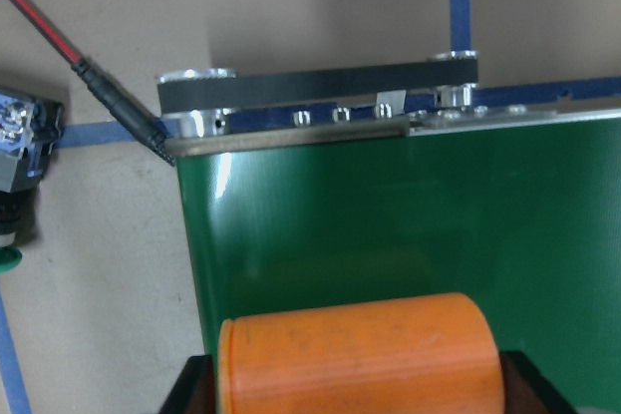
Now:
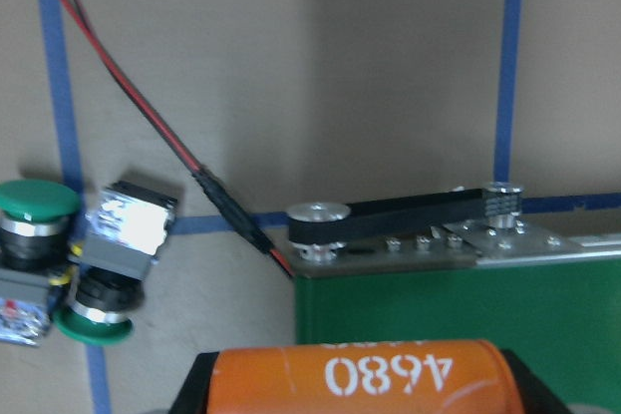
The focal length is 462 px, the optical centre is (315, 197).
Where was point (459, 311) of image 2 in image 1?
[392, 199]
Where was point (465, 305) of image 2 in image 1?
[399, 191]
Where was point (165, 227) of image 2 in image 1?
[32, 126]
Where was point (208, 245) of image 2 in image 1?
[107, 160]
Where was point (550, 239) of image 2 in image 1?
[513, 108]
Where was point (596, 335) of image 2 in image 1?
[580, 229]
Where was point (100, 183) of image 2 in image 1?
out of view
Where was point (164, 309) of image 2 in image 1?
[64, 240]
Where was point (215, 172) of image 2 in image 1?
[104, 66]
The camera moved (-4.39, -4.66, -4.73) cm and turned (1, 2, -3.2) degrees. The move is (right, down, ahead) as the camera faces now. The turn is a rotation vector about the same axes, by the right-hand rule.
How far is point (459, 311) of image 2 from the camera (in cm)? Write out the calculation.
In image 1: (392, 199)
Lens distortion: small
Without the rotation = (392, 199) rotated by (-1, -2, 3.2) degrees = (375, 211)
Shift in y = 211 - 311 = -100 px
Pixels from centre = 211 - 197 = 14 px
Depth = (focal length * move down - pixels from centre * move ahead) / shift = (462 * (-4.66) - 14 * (-4.73)) / (-100) = (-2152.92 - (-66.22)) / (-100) = -2086.7 / (-100) = 20.9 cm
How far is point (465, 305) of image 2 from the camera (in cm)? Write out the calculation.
In image 1: (399, 191)
Lens distortion: small
Without the rotation = (399, 191) rotated by (-1, -2, 3.2) degrees = (382, 203)
Shift in y = 203 - 305 = -102 px
Pixels from centre = 203 - 197 = 6 px
Depth = (focal length * move down - pixels from centre * move ahead) / shift = (462 * (-4.66) - 6 * (-4.73)) / (-102) = (-2152.92 - (-28.38)) / (-102) = -2124.54 / (-102) = 20.8 cm
